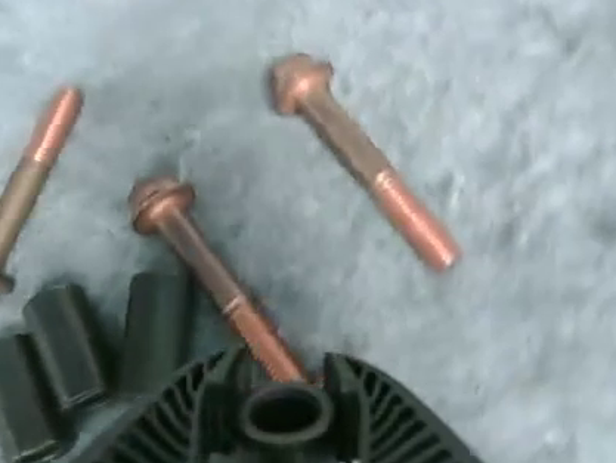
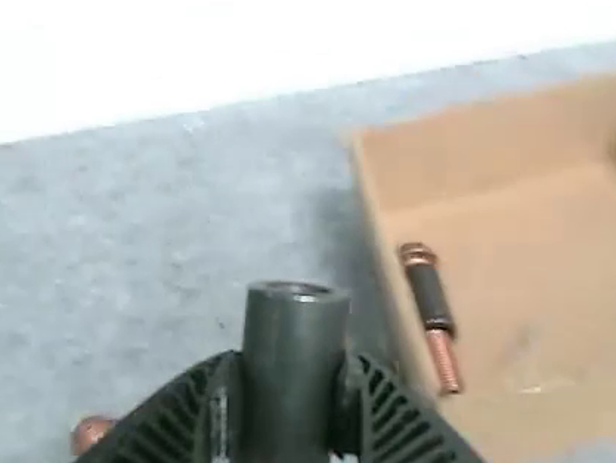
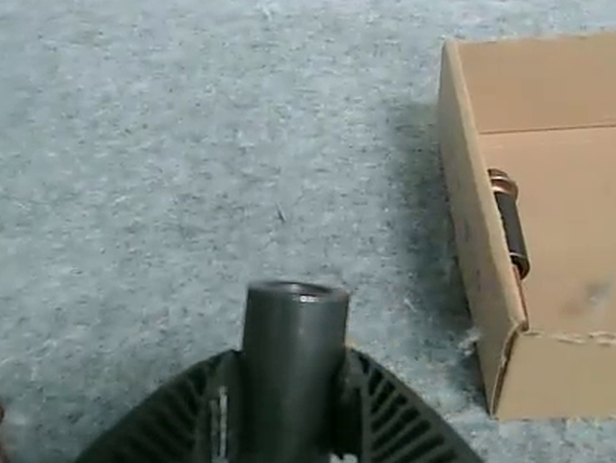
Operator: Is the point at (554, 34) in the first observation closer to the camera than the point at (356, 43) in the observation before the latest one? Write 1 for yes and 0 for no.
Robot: 1
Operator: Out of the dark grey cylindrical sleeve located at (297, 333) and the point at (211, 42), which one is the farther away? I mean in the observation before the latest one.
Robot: The point at (211, 42)
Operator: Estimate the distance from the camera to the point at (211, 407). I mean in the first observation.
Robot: 11.3cm
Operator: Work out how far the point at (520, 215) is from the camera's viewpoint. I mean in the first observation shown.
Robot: 17.6cm
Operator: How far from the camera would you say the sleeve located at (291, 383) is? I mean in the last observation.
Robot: 11.4cm
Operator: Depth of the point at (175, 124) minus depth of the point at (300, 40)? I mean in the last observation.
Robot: -5.4cm
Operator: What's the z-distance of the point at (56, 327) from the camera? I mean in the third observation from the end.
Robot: 18.4cm
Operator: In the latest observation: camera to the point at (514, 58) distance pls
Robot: 28.5cm
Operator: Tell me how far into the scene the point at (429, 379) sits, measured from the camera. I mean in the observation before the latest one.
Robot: 19.1cm
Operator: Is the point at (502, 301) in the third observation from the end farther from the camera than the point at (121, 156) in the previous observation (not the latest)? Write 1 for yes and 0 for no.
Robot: 0
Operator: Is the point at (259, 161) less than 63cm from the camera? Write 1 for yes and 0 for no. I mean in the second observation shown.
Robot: 1
